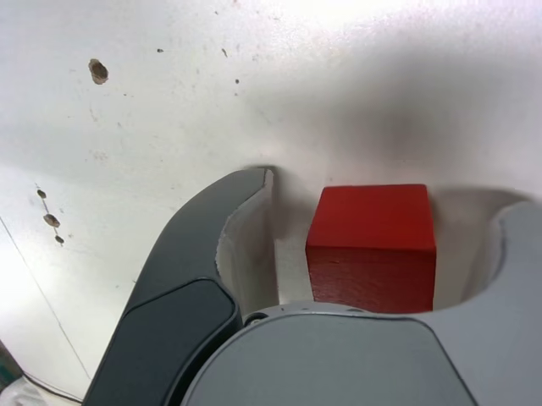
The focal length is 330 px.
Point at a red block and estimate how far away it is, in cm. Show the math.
Location: (371, 251)
Edge pixels: (306, 248), (435, 248)
Size in pixels = 435 − 306 = 129 px
Physical size ≈ 4.1 cm
Distance = focal length × physical size ÷ size in pixels = 330 × 4.1 ÷ 129 = 10.5 cm
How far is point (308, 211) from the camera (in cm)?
15.1
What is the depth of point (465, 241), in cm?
13.6
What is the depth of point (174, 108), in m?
0.142
